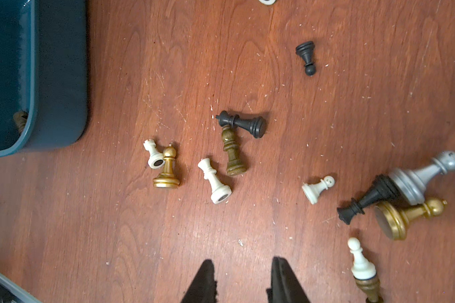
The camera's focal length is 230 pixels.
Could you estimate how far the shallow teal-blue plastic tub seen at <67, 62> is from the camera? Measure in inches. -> ~10.1 in
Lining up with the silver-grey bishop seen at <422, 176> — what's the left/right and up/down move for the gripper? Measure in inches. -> 4.4 in right / 0.3 in up
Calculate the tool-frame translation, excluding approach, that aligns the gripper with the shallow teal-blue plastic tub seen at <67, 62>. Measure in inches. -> 8.1 in left / 2.1 in up
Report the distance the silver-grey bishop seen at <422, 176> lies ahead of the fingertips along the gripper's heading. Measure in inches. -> ~2.3 in
